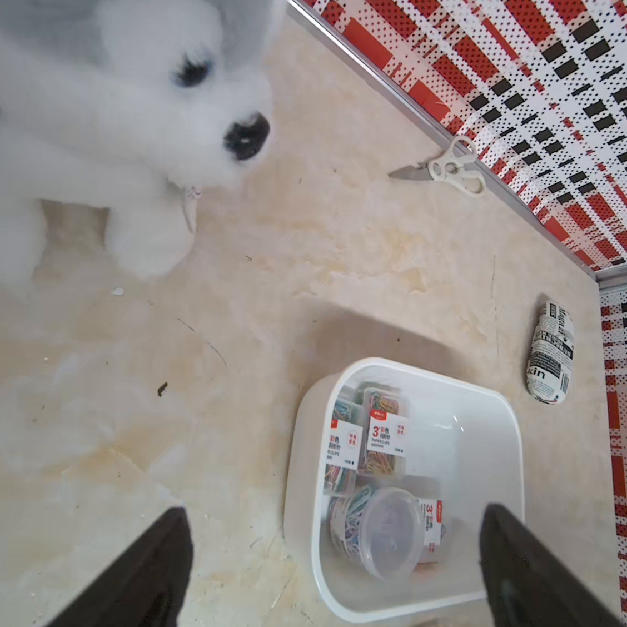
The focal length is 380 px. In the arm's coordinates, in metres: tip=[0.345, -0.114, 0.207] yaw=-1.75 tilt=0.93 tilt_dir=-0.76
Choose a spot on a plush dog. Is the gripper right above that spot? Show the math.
Plush dog: pixel (85, 93)
Where the gripper would land: (156, 462)
Error right in the image ≈ -0.067 m
Error up in the image ≈ 0.109 m
Image right, in the arm's axes = (cos(yaw), sin(yaw)) = (cos(-1.75), sin(-1.75)) = (-0.178, -0.984)
Image up, in the arm's axes = (-sin(yaw), cos(yaw)) = (0.984, -0.178)
Move = error right · image right + error up · image up = -0.067 · (-0.178, -0.984) + 0.109 · (0.984, -0.178) = (0.119, 0.047) m
Target = tip + move = (0.345, -0.114) + (0.119, 0.047) = (0.464, -0.067) m
Distance to move = √(0.119² + 0.047²) = 0.128 m
Lined up (within 0.02 m)? 0.128 ≥ 0.02, so no
